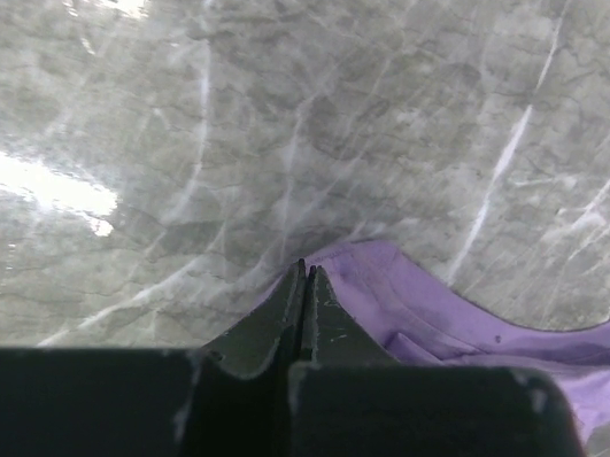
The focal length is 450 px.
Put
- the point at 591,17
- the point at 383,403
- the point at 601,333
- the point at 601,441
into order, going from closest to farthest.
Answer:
the point at 383,403 → the point at 591,17 → the point at 601,333 → the point at 601,441

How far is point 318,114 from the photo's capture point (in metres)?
0.163

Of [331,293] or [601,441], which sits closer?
[331,293]

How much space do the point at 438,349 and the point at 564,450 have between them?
0.198 metres

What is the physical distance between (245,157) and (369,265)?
0.069 meters

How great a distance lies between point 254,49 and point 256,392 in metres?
0.129

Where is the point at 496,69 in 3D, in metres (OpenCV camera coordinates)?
(0.075, -0.062, 0.170)

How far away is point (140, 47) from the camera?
0.143 meters

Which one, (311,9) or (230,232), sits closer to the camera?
(311,9)

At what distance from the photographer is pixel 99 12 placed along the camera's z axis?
0.448ft

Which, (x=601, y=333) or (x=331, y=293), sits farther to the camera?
(x=601, y=333)

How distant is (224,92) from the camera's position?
153 millimetres

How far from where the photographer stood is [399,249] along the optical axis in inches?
7.59

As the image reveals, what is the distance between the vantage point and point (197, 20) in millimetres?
143

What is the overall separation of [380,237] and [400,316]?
42mm

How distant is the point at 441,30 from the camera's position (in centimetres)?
16.0

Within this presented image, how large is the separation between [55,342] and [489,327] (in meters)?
0.192

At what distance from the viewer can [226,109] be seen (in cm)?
15.6

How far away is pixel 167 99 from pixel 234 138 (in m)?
0.026

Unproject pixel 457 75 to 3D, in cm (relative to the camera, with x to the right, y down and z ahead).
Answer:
(5.8, -5.9, 16.8)

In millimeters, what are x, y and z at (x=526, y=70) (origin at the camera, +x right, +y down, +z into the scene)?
(88, -63, 173)

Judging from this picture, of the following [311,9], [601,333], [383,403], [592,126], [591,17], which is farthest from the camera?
[601,333]

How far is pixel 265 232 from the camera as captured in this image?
0.177 m
